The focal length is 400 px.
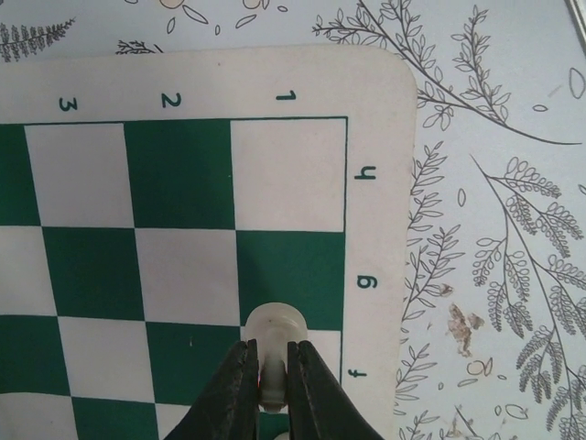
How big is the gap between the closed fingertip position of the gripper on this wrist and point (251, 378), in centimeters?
1.7

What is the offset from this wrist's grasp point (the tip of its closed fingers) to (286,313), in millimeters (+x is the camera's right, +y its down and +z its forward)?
(3, -7, 21)

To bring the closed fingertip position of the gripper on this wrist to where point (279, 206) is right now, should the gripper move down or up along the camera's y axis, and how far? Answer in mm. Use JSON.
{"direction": "up", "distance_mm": 39}

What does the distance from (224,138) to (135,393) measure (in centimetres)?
11.0

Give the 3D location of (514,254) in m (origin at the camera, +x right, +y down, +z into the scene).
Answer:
(0.073, 0.011, 0.135)

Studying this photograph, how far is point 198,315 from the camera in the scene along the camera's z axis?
14.6cm

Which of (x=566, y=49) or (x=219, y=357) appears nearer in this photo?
(x=566, y=49)

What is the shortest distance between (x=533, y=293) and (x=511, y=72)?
72mm

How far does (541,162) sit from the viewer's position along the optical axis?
12.8 centimetres

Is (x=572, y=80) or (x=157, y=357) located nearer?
(x=572, y=80)

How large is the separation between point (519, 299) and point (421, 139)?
6.4cm

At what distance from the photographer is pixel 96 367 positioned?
15.5cm

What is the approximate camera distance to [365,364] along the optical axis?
0.147m

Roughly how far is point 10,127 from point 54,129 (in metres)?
0.017

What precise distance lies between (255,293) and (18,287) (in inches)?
3.72

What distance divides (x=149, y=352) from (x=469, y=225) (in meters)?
0.126

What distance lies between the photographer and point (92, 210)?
0.139 meters

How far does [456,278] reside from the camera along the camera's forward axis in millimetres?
139

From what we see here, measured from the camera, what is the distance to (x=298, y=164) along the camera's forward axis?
13.1 cm

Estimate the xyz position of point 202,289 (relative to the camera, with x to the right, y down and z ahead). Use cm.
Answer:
(-3.3, 2.5, 14.4)

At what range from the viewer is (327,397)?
0.211 feet

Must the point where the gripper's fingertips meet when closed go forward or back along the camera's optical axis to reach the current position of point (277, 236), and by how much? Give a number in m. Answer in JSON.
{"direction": "forward", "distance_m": 0.042}

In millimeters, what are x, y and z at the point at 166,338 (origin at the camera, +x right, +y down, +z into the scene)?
(-49, 46, 150)

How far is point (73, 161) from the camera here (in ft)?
0.442

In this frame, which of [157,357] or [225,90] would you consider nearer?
[225,90]
